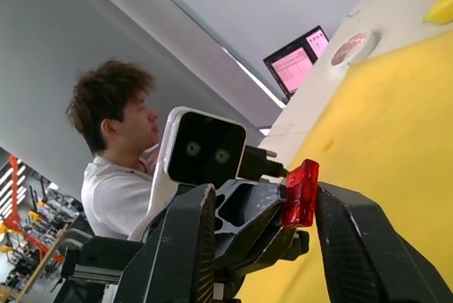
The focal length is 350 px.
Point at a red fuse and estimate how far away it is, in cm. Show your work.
Position in the image: (300, 192)
Endpoints: (297, 226), (304, 160)
Size in the image = √((304 − 297)² + (226 − 160)²) = 66 px
True size ≈ 1.9 cm
Depth = focal length × true size / size in the image = 350 × 1.9 / 66 = 10.1 cm
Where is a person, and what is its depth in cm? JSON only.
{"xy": [120, 157], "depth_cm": 91.0}
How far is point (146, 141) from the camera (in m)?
0.907
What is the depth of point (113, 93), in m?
0.876
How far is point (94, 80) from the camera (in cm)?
88.1
